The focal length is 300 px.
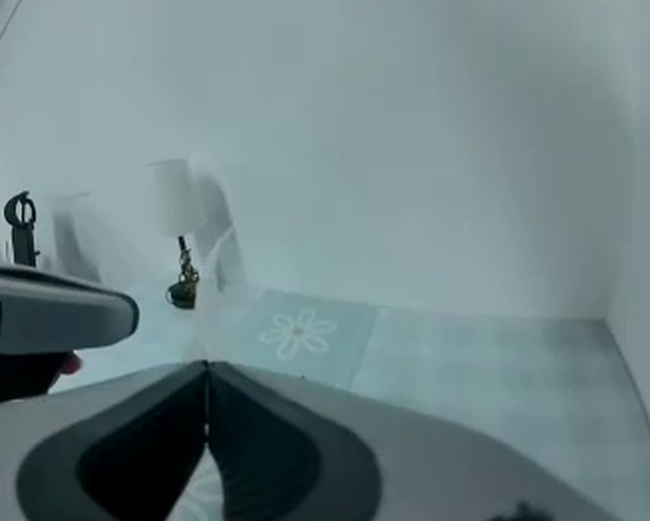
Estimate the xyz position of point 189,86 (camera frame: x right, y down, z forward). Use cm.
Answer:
(-31.0, -43.3, 61.0)

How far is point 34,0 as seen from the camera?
57.3 cm

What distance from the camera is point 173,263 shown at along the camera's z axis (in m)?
0.89

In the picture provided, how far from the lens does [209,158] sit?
0.69m

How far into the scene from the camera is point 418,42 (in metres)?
0.47

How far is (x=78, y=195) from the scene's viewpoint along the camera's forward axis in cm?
95.8

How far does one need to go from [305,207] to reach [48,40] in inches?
50.14

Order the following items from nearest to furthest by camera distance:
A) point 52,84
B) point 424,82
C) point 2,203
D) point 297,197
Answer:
point 424,82, point 297,197, point 52,84, point 2,203

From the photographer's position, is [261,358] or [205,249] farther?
[205,249]

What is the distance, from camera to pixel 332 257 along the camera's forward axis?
699mm

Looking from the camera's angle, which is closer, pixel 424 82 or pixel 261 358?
pixel 424 82

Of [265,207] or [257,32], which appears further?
[265,207]

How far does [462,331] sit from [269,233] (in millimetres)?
463

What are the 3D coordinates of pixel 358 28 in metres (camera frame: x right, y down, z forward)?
(0.092, -0.412, 0.476)

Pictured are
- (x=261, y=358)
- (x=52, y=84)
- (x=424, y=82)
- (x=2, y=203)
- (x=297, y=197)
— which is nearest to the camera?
(x=424, y=82)

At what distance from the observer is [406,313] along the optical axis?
67.5 cm

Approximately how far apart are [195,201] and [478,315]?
0.66m

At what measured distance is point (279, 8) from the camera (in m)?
0.48

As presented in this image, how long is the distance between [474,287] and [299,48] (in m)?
0.58

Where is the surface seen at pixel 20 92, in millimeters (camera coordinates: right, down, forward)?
(-1487, -848, 838)

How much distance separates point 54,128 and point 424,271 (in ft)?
4.78

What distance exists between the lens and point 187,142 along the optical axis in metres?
0.68

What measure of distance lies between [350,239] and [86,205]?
1082 mm
